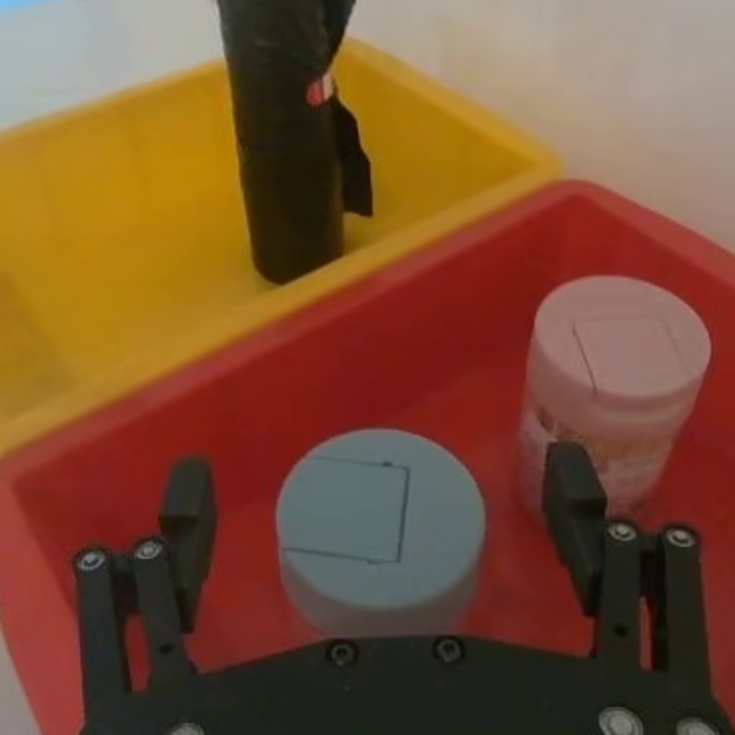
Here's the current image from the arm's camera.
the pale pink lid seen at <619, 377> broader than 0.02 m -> Yep.
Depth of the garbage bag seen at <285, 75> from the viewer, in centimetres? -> The depth is 28.6 cm.
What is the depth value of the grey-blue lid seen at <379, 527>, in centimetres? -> The camera is 17.9 cm from the grey-blue lid seen at <379, 527>.
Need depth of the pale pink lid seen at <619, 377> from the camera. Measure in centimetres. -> Its depth is about 21.0 cm.
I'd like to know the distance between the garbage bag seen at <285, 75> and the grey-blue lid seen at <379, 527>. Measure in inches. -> 6.9 in or so.
